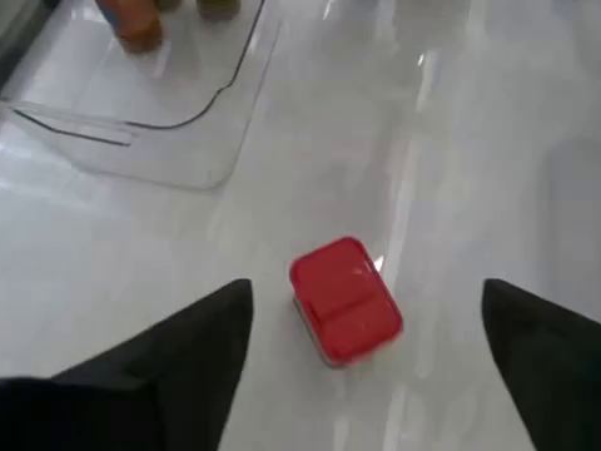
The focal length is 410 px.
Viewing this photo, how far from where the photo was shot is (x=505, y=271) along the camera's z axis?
0.314m

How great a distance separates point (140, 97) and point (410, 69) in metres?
0.253

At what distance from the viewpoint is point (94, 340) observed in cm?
30.3

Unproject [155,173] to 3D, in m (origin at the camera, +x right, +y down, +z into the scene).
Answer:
(-0.120, -0.043, 0.350)

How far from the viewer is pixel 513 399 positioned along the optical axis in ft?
0.288

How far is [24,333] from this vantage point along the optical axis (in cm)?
30.5

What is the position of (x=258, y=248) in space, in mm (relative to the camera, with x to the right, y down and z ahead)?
(-32, 18, 325)

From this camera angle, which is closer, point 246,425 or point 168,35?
point 246,425

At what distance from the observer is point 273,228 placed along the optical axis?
0.331 meters

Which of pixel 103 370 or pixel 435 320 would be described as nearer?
pixel 103 370

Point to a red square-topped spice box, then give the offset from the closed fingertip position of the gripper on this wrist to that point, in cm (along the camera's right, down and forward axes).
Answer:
(344,301), offset (0.6, 2.2, 11.8)

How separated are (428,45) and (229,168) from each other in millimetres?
235

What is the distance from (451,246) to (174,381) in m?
0.294

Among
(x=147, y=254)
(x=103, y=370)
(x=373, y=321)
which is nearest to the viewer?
(x=103, y=370)

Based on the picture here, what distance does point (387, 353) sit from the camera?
29.4 cm

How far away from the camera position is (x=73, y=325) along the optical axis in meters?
0.307

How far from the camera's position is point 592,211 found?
331 mm

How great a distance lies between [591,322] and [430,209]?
0.873 feet
